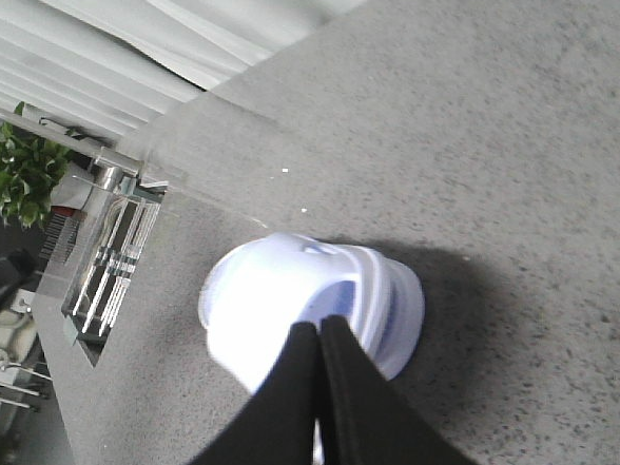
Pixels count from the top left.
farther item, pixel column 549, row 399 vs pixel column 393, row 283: pixel column 393, row 283
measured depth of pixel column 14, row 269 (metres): 0.433
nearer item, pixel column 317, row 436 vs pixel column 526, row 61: pixel column 317, row 436
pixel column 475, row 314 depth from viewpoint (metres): 0.281
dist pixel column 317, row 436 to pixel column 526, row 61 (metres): 0.288
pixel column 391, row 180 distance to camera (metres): 0.386
